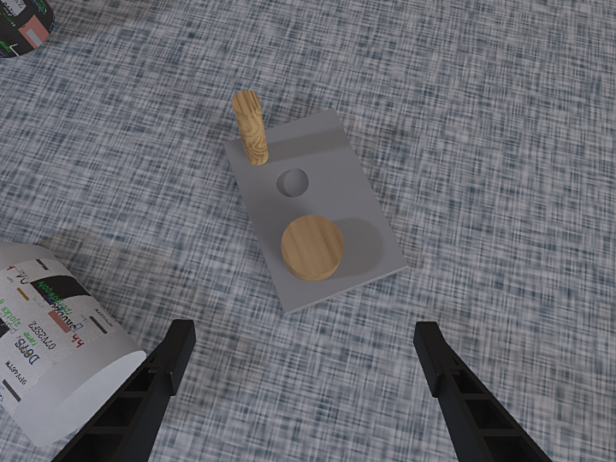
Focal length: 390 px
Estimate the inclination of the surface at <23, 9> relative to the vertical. 1°
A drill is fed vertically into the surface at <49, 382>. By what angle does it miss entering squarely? 4°
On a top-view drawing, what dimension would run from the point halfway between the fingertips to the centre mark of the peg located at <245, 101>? 12 centimeters
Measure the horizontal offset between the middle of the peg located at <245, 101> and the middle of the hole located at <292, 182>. 3 centimeters
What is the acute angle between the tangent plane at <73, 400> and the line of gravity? 0°
